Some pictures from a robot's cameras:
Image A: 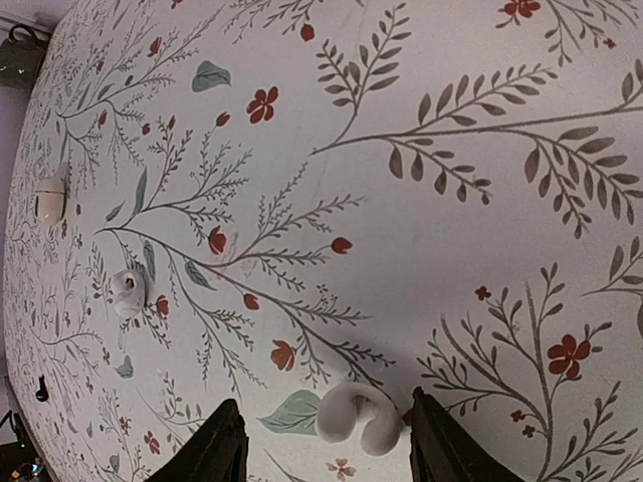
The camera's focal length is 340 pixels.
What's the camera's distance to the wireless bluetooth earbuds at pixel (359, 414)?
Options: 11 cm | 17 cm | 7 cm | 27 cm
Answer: 11 cm
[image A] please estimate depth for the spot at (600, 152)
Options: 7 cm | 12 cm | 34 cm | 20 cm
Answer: 7 cm
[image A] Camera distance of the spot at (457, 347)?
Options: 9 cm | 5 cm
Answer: 9 cm
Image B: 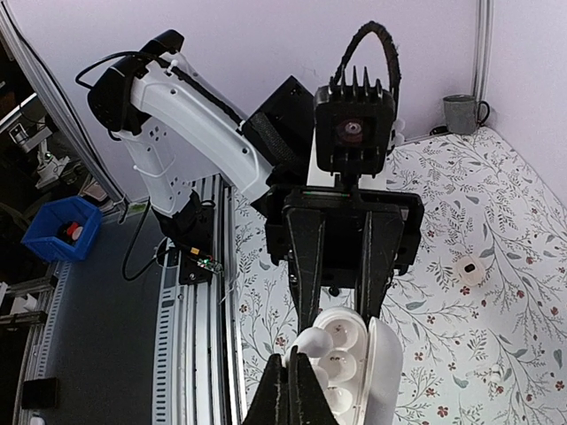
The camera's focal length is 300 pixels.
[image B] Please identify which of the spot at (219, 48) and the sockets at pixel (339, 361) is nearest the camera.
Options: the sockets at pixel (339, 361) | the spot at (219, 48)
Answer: the sockets at pixel (339, 361)
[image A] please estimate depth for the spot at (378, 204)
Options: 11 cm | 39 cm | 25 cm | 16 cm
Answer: 11 cm
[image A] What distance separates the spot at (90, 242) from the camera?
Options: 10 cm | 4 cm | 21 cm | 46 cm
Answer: 21 cm
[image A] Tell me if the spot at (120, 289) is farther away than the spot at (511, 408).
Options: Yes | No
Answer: Yes
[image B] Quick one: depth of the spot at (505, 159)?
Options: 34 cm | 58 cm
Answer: 58 cm
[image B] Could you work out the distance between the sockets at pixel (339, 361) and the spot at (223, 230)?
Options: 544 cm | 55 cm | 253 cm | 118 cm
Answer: 55 cm
